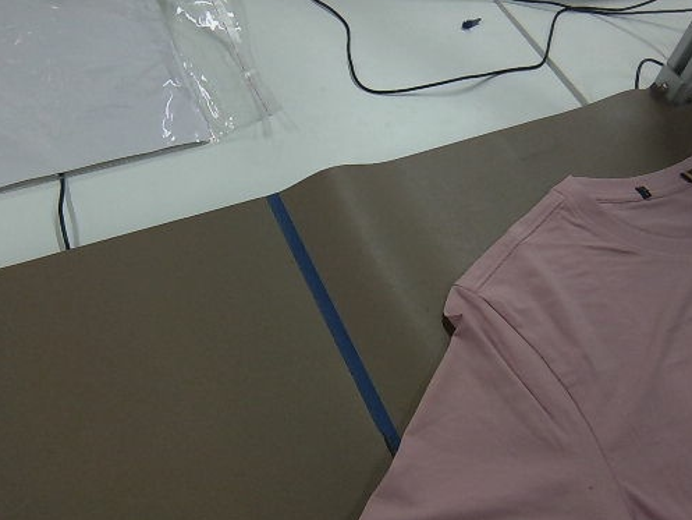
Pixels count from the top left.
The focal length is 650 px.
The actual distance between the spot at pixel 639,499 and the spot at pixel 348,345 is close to 0.20 meters.
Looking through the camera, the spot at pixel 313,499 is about 0.37 meters away.
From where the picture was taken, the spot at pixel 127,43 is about 0.72 meters away.
